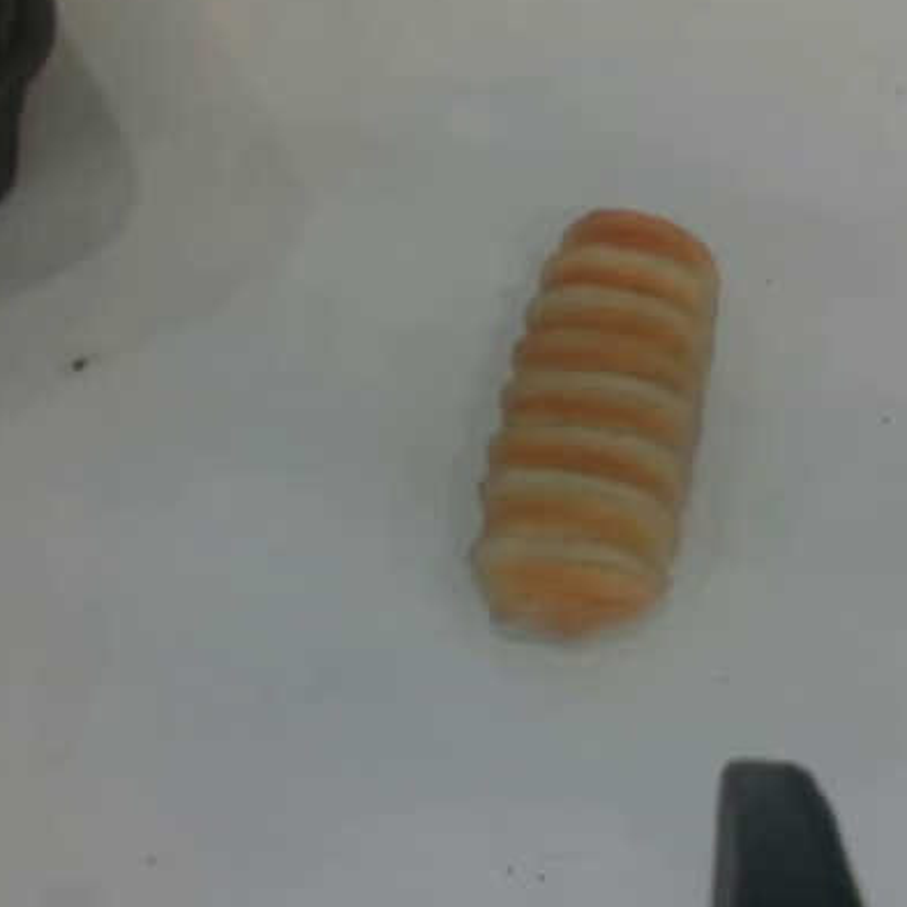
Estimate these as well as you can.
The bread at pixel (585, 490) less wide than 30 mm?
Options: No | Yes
No
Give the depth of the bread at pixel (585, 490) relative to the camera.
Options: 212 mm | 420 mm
420 mm
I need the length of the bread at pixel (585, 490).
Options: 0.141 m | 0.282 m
0.141 m
